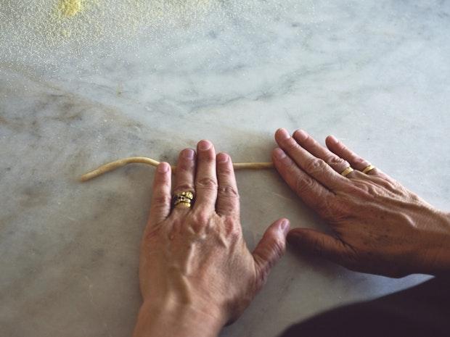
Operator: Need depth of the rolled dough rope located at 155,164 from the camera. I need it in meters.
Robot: 0.765 meters.
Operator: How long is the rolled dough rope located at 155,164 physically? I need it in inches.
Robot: 8.7 inches.
